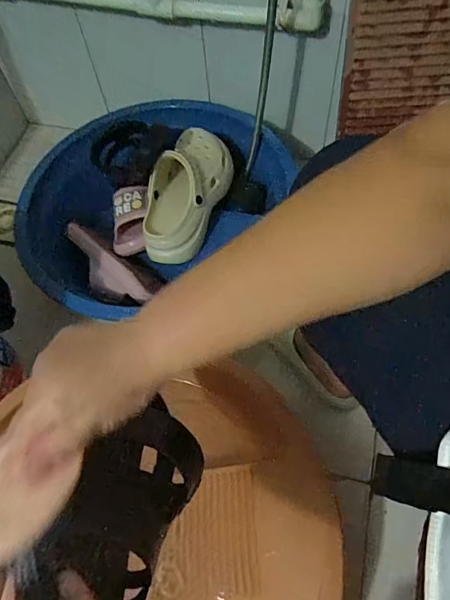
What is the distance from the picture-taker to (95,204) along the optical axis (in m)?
0.844

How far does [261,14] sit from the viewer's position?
2.505 feet

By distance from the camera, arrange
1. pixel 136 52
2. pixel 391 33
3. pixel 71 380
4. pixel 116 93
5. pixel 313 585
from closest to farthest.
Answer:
pixel 71 380 < pixel 313 585 < pixel 391 33 < pixel 136 52 < pixel 116 93

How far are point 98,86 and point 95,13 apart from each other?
0.182 meters

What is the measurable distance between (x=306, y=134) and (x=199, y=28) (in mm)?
312

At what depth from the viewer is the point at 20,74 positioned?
3.407 ft

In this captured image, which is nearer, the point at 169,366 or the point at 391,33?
the point at 169,366

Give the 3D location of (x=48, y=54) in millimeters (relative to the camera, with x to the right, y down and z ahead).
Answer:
(-385, -536, 989)

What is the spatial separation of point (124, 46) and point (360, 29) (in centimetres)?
51.0

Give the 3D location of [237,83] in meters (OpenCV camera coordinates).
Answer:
(0.027, -0.463, 0.967)

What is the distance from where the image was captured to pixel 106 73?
1.006m

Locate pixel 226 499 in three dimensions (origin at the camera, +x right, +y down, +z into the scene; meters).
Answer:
(0.002, 0.253, 0.570)

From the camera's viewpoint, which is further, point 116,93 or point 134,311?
point 116,93

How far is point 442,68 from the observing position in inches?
27.05

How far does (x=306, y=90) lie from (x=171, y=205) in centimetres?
39.7

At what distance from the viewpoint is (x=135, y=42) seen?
3.022 ft

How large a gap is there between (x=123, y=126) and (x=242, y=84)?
0.287 m

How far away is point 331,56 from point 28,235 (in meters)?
0.637

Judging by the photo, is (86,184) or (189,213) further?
(86,184)

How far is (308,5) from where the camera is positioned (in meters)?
0.714

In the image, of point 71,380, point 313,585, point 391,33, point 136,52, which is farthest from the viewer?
point 136,52

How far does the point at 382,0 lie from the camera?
62.2 centimetres

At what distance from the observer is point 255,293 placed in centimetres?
29.3
